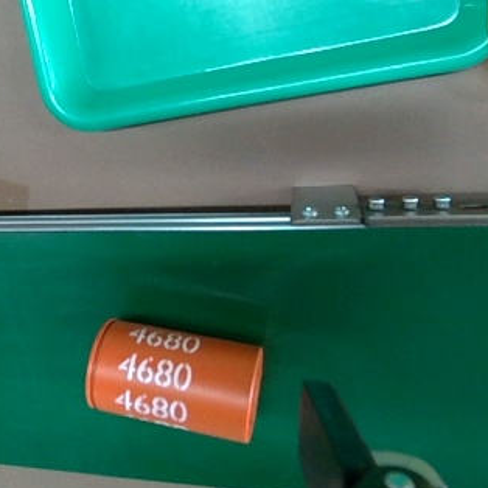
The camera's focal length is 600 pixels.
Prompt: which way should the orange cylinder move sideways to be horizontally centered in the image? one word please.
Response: right

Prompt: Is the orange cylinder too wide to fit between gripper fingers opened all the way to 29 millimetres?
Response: yes

